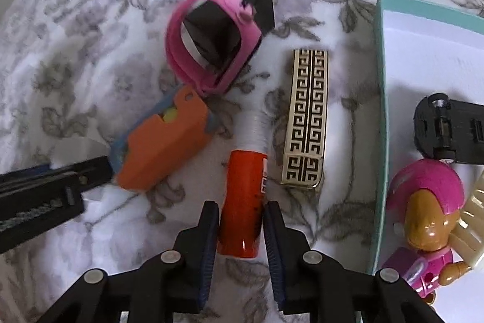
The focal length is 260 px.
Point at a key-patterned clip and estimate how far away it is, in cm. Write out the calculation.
Position in the image: (306, 129)
Opposite edges: (287, 117), (326, 121)
Apparent span = √((326 − 287)² + (121 − 117)²) = 39 px
Real span ≈ 2.1 cm
Depth = focal length × real span ÷ apparent span = 260 × 2.1 ÷ 39 = 14.0 cm
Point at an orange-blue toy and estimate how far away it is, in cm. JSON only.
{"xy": [167, 146], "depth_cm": 13.7}
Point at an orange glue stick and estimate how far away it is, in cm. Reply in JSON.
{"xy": [244, 206], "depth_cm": 11.1}
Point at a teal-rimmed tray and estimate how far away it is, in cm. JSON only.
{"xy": [386, 115], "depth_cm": 10.2}
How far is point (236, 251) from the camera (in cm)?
10.8
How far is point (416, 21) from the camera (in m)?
0.129
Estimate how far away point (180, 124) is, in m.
0.140
